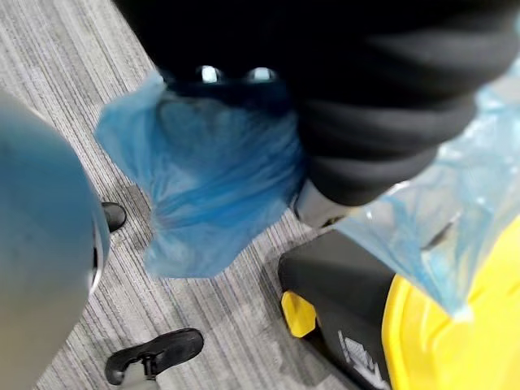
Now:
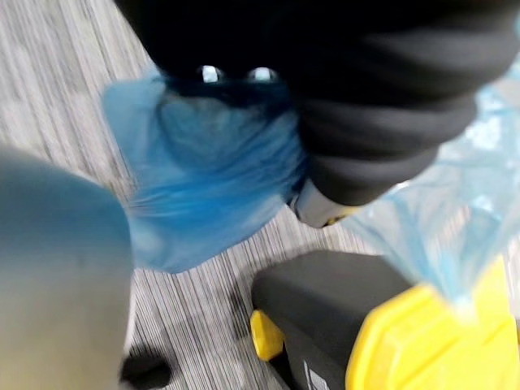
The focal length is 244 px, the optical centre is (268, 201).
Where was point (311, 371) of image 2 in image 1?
[346, 338]
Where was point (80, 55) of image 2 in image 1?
[89, 68]
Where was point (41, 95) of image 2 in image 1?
[60, 111]
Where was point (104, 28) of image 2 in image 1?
[108, 39]
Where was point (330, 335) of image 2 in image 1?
[362, 299]
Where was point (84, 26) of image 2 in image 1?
[89, 39]
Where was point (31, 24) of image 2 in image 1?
[40, 44]
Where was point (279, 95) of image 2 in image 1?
on the gripper
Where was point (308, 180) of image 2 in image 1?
on the gripper
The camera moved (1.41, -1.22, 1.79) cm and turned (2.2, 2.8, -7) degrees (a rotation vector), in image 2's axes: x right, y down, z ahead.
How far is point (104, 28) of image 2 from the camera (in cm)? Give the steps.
Same point in image 1: (108, 39)
Lens distortion: small
Corrected for the turn = (108, 39) rotated by (-2.2, -2.8, 7) degrees = (116, 28)
Disparity in x = 116 - 104 = 12 px
Pixels from centre = 116 - 268 = -152 px
Depth = (focal length * move right - pixels from centre * move ahead) / disparity = (244 * 1.41 - (-152) * 1.79) / 12 = (344.04 - (-272.08)) / 12 = 616.12 / 12 = 51.3 cm
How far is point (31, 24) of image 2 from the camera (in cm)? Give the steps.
Same point in image 1: (40, 44)
Lens distortion: too large to triangulate
Estimated depth ~ 46.0 cm
